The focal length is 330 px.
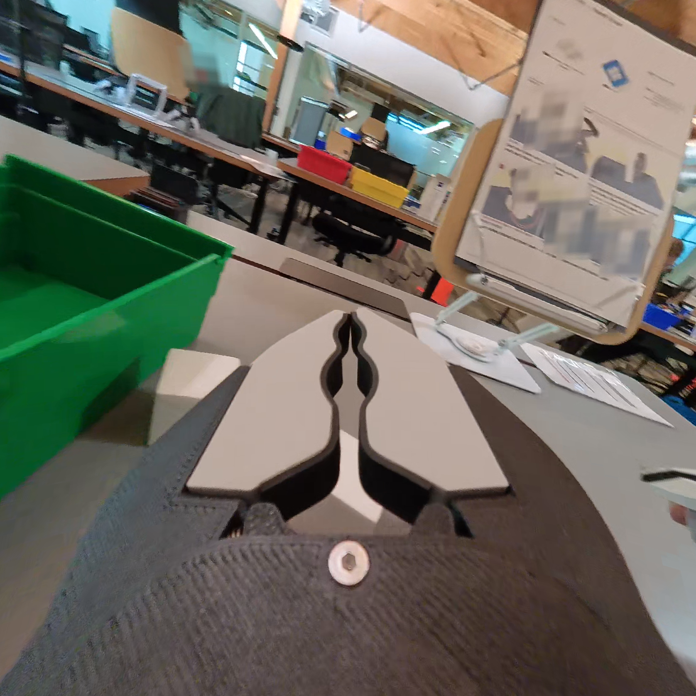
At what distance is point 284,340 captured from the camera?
10.6 centimetres

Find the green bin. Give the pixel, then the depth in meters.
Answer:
(64, 303), 0.313 meters

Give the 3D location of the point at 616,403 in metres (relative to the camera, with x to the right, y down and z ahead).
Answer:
(0.529, 0.109, 0.647)

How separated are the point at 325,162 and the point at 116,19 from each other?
101.5 centimetres

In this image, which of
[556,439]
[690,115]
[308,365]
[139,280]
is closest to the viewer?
[308,365]

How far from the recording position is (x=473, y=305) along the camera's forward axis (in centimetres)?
392.0

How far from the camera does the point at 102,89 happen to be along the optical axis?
1.645m

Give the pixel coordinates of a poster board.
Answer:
(582,160)

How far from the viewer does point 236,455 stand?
72mm

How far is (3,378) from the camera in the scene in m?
0.133

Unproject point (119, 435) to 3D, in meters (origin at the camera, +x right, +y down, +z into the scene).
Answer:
(-0.152, 0.058, 0.231)

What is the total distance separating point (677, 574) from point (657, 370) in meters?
5.261

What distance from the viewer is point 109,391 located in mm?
226

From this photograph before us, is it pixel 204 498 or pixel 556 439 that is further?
pixel 556 439

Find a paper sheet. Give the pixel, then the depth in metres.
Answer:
[590, 385], 0.686 metres

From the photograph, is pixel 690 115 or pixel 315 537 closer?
pixel 315 537

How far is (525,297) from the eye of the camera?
446mm

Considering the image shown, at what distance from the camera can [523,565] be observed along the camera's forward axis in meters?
0.050

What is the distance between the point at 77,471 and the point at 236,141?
308.0 centimetres

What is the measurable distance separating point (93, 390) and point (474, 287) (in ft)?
1.408
